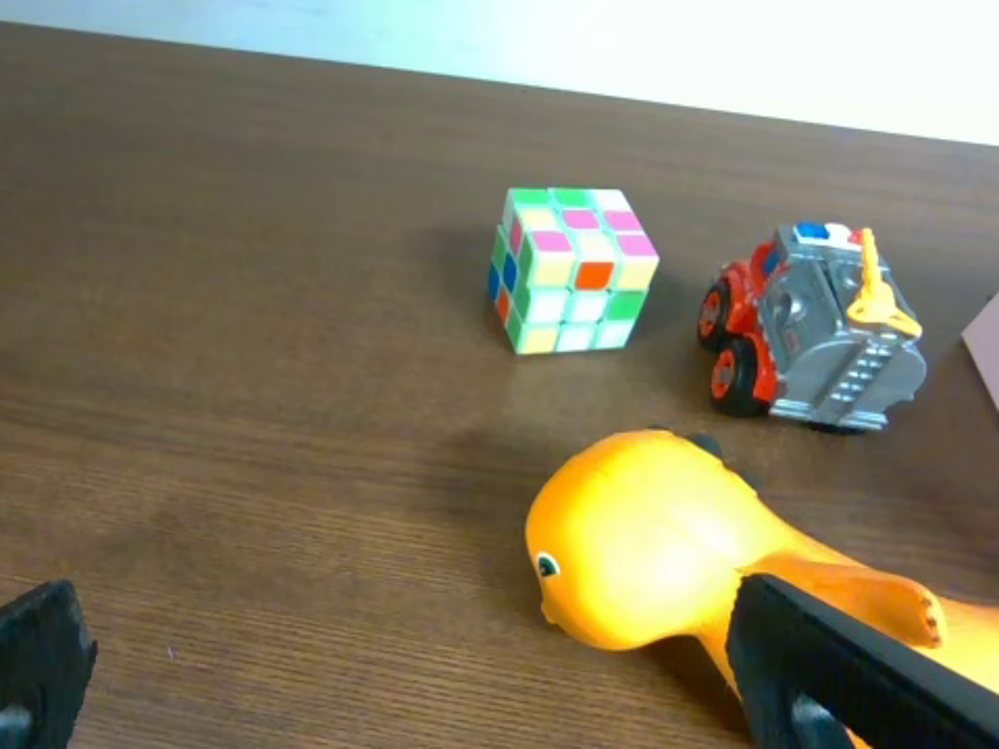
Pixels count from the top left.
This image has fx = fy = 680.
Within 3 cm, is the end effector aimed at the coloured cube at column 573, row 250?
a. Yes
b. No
b. No
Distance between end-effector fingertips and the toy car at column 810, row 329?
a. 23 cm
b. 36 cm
a. 23 cm
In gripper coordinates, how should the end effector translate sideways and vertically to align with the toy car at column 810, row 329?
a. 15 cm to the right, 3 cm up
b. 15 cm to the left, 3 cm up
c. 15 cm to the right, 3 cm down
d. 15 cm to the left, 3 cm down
c. 15 cm to the right, 3 cm down
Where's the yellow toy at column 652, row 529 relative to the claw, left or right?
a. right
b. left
a. right
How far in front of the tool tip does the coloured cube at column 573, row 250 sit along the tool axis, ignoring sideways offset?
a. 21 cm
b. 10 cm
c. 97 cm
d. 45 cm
a. 21 cm
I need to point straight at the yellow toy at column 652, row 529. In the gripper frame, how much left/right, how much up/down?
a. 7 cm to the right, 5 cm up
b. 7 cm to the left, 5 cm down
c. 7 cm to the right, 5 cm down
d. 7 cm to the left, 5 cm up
c. 7 cm to the right, 5 cm down
